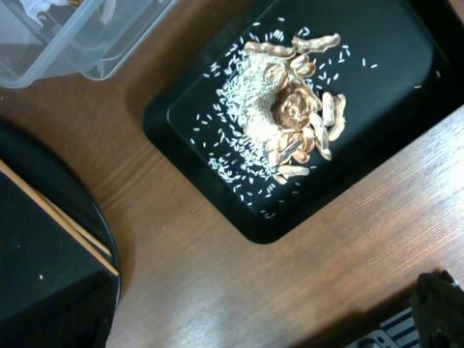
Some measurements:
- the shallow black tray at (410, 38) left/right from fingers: Right 13.5 cm.
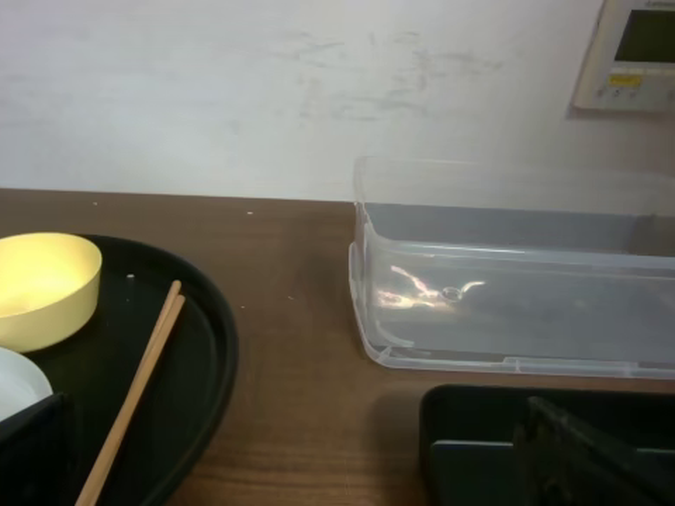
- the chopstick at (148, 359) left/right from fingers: Left 10.5 cm.
